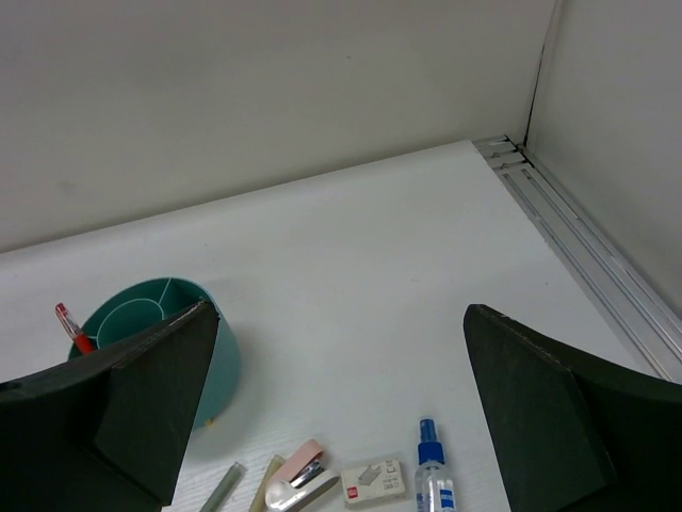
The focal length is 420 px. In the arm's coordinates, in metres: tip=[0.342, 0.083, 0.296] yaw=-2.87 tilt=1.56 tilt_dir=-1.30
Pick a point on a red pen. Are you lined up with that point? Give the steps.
Red pen: at (75, 331)
Where the gripper would land if it went straight down: (382, 487)
Error right in the image ≈ -0.283 m
Error up in the image ≈ 0.122 m
Image right, in the arm's axes = (cos(yaw), sin(yaw)) = (cos(-2.87), sin(-2.87)) = (-0.963, -0.268)
Image up, in the arm's axes = (-sin(yaw), cos(yaw)) = (0.268, -0.963)
Move = error right × image right + error up × image up = -0.283 × (-0.963, -0.268) + 0.122 × (0.268, -0.963) = (0.305, -0.042) m
New position = tip + move = (0.342, 0.083) + (0.305, -0.042) = (0.647, 0.041) m
Distance to move = √(0.305² + (-0.042)²) = 0.308 m
Lined up (within 0.02 m)? 0.308 ≥ 0.02, so no
